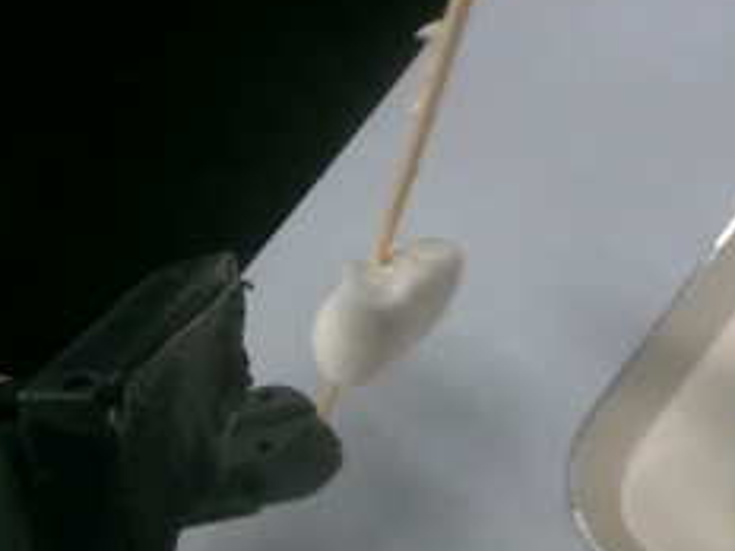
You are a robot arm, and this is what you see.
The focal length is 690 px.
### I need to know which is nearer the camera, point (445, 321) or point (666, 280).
It looks like point (666, 280) is nearer.

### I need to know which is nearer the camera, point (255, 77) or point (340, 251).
It looks like point (340, 251) is nearer.

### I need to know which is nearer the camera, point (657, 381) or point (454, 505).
It looks like point (657, 381) is nearer.

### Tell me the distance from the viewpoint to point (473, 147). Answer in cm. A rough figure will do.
Looks like 35cm.

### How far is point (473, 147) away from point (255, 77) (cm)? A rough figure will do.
It comes to 67cm.

